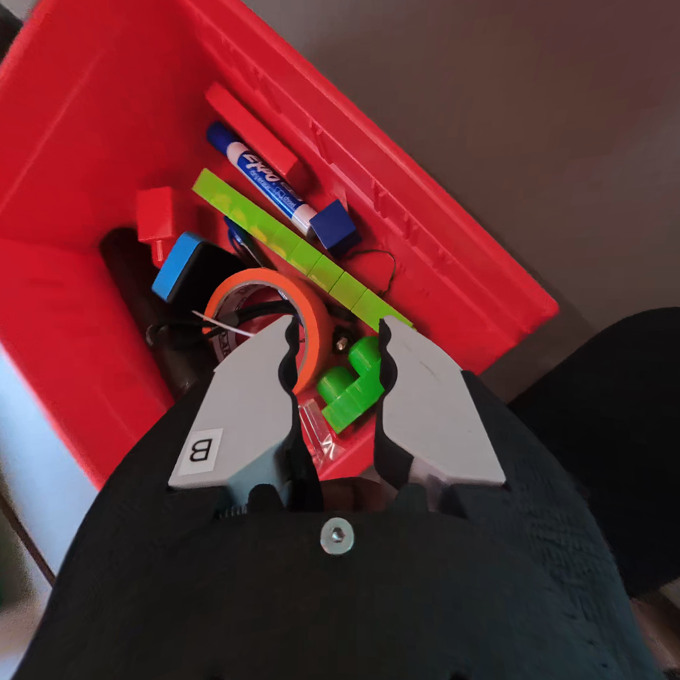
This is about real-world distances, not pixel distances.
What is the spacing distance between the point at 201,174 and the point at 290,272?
0.328 feet

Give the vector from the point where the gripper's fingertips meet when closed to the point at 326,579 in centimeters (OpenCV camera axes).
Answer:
(-0.1, 4.7, -9.9)

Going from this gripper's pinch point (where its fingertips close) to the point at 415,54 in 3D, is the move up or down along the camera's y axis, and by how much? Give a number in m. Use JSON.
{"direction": "up", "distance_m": 0.195}

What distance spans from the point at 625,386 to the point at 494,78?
0.705 feet

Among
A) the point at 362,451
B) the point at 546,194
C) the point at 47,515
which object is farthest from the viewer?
the point at 47,515

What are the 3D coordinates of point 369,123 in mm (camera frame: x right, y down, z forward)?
(12, -86, 113)

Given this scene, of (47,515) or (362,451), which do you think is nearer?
(362,451)

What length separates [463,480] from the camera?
6.2cm

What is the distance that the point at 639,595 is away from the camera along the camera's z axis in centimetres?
16.7

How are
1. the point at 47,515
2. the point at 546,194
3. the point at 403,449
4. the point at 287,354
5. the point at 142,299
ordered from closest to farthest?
the point at 403,449, the point at 287,354, the point at 546,194, the point at 142,299, the point at 47,515

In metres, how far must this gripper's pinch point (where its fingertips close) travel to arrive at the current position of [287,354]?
0.05

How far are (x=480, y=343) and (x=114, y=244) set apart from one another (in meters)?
0.29

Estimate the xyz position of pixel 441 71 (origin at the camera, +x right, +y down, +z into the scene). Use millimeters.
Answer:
(72, -189, 201)

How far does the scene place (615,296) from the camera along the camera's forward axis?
182 millimetres

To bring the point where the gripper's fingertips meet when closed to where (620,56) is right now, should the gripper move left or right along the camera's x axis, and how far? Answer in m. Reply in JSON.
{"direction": "right", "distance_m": 0.175}

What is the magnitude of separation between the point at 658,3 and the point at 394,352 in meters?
0.28

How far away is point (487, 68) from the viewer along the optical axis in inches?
7.65

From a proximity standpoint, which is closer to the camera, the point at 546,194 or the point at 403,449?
the point at 403,449

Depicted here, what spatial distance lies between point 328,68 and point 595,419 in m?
0.30

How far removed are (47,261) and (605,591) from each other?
332mm

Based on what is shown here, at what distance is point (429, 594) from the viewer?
4.3 cm

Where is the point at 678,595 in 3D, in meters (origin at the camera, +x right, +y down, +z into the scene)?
(0.213, 0.161, 0.179)

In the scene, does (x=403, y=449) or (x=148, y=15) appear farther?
(x=148, y=15)

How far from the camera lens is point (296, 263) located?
204 mm

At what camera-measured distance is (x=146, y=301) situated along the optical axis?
0.22 m

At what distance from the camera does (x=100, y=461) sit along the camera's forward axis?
0.15 m

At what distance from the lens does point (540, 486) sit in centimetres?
6.0
